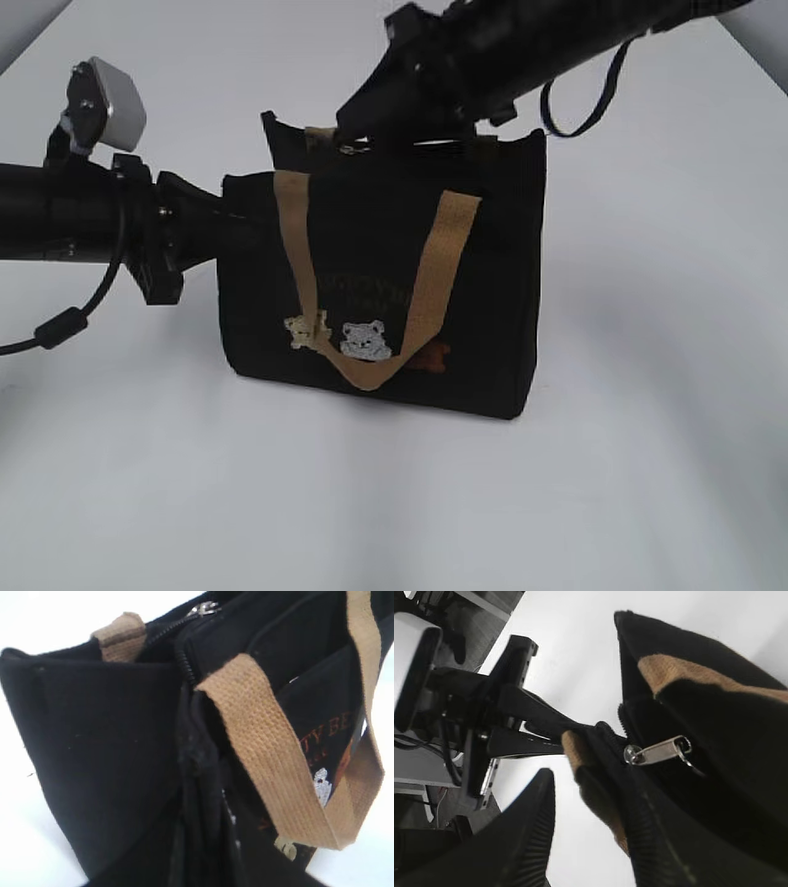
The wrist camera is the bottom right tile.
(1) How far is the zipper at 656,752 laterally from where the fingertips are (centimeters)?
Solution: right by 2.9
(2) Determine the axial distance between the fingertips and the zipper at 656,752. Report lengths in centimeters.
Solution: 1.3
